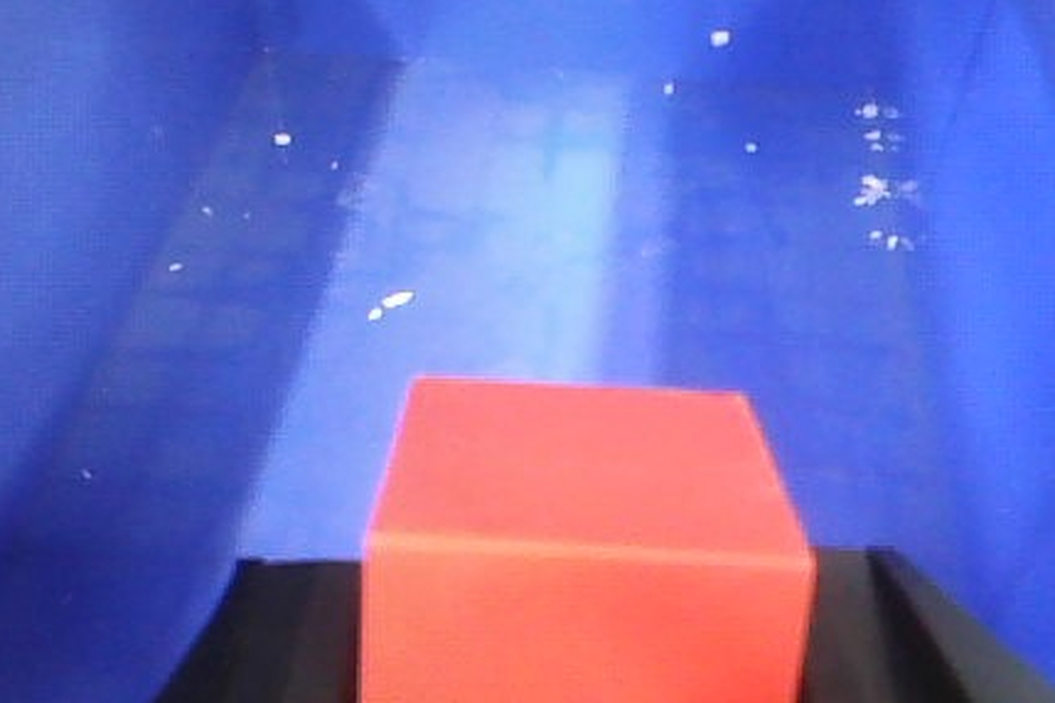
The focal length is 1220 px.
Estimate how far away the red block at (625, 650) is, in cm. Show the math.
Physical size ≈ 3.4 cm
Opposite edges: (360, 637), (805, 659)
Size in pixels = √((805 − 360)² + (659 − 637)²) = 446 px
Depth = focal length × physical size ÷ size in pixels = 1220 × 3.4 ÷ 446 = 9.3 cm
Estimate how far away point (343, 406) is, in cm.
44.7
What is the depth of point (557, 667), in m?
0.09
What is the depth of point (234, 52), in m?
0.58
